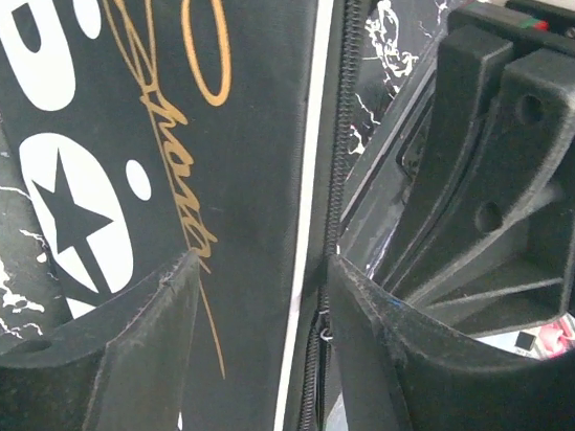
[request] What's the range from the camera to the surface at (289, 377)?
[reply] 16.8 centimeters
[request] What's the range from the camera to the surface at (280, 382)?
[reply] 17.0 centimeters
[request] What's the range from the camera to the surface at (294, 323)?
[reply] 15.8 centimeters
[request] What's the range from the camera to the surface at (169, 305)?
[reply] 10.4 centimeters
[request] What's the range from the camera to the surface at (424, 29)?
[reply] 51.2 centimeters
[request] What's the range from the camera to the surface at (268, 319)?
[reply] 16.2 centimeters
